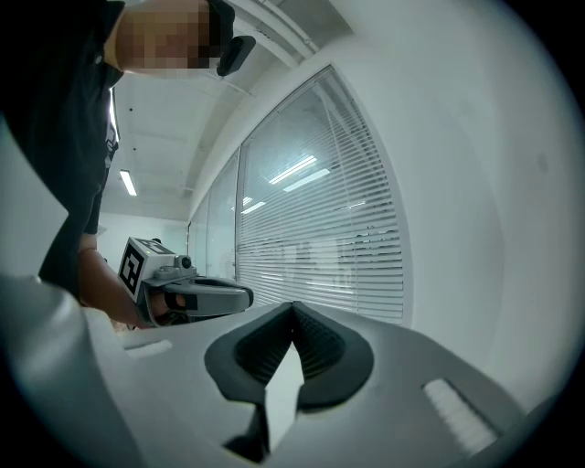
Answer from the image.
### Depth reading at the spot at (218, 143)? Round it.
Estimated at 2.2 m.

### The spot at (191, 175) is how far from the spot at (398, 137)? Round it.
About 5.0 m apart.

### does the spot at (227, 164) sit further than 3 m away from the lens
no

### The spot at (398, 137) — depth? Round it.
That's 0.4 m.

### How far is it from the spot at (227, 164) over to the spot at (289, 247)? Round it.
The distance is about 1.6 m.

